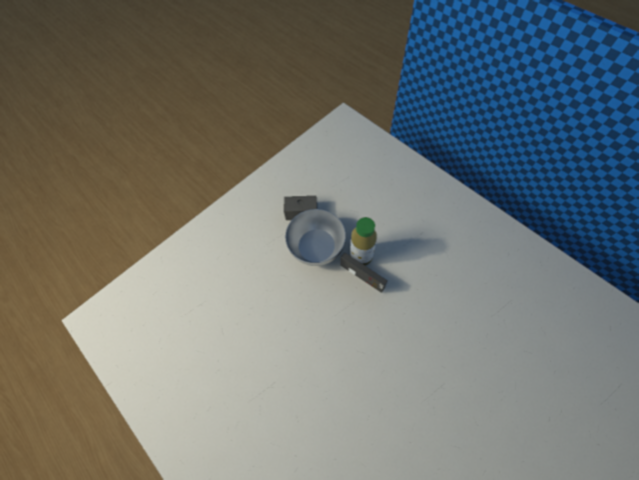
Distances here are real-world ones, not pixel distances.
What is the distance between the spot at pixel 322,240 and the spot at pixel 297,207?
81 mm

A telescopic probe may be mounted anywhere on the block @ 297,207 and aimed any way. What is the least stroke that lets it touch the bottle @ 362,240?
95 mm

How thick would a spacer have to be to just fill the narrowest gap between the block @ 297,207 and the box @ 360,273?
104 mm

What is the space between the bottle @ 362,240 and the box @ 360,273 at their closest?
6 mm

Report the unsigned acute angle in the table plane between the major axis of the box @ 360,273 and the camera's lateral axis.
37°

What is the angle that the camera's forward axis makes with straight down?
26°

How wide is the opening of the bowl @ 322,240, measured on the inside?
107 mm

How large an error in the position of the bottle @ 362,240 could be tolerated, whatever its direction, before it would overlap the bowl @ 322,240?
11 mm

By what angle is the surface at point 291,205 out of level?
1°

